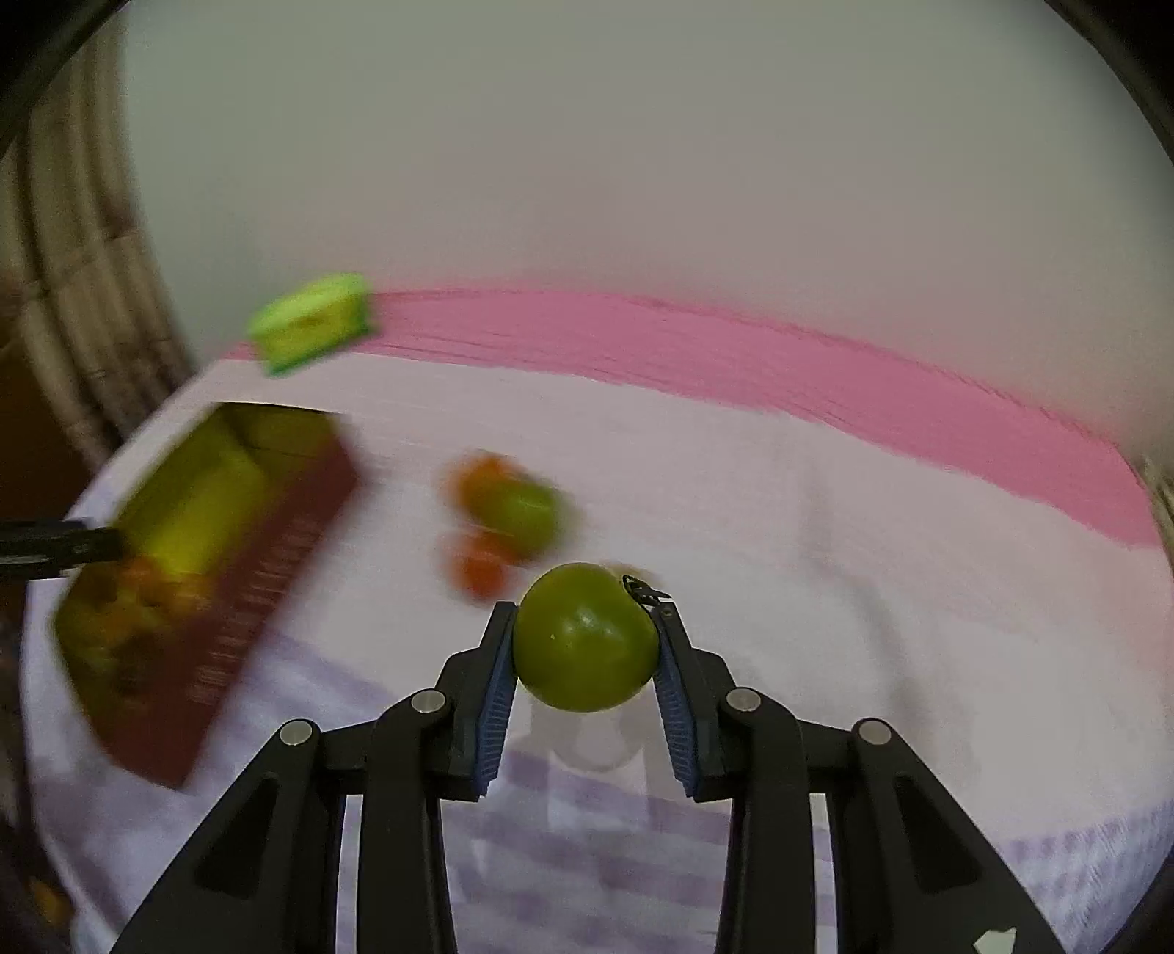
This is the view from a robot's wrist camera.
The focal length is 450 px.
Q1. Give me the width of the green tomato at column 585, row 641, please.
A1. I'd estimate 36 mm.

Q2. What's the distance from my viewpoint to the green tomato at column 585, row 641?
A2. Maybe 96 mm.

